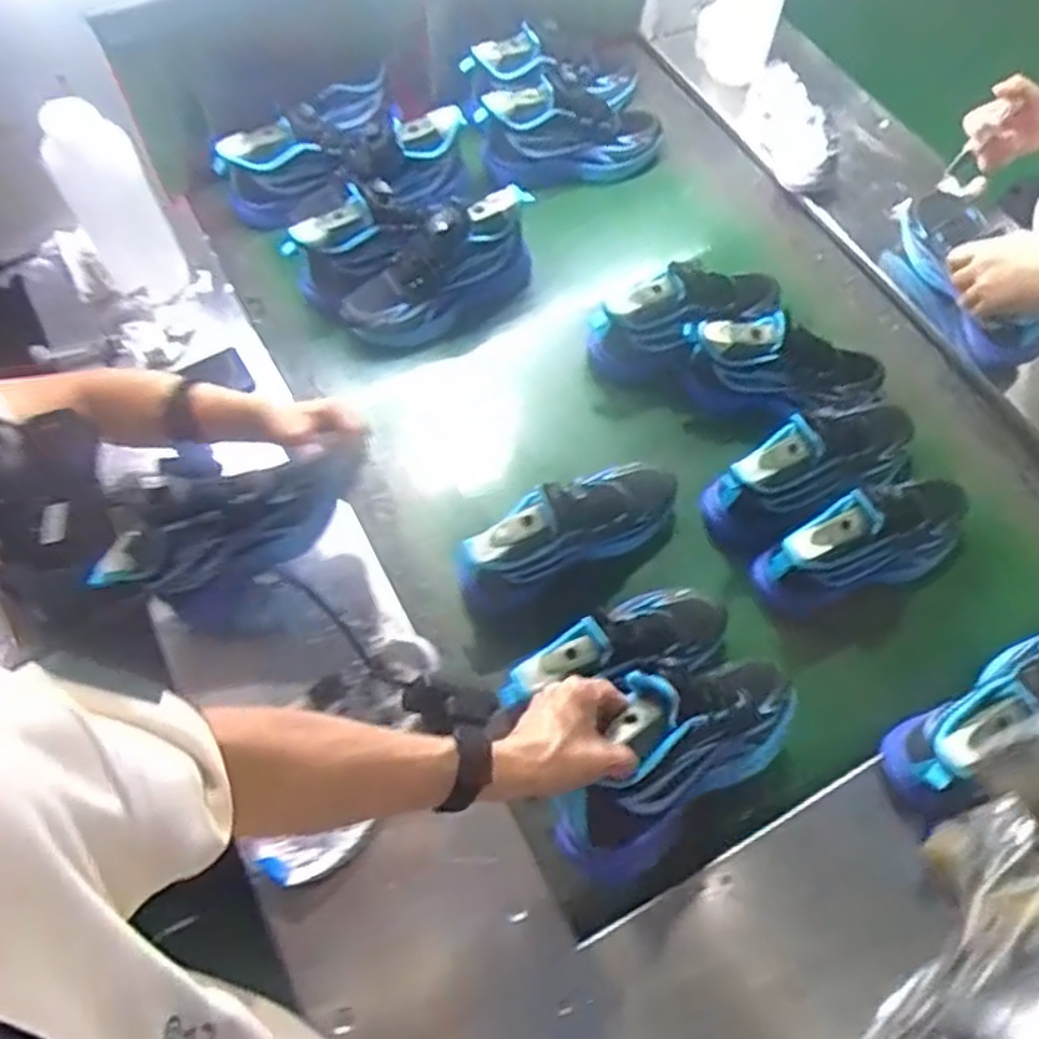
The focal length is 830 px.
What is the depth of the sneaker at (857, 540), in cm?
92.4
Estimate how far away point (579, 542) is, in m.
0.885
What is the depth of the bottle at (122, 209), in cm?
104.9
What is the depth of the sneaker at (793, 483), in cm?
96.8
